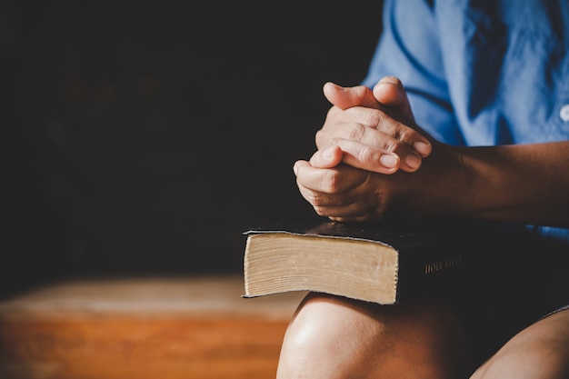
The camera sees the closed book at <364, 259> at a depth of 58.9 cm.
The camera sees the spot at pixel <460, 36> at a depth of 81.4 cm.
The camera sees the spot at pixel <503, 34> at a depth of 80.9 cm.
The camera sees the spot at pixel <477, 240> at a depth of 64.9 cm.
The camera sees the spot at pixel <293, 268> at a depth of 62.6 cm.
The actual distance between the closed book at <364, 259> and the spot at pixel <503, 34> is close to 34.7 cm.
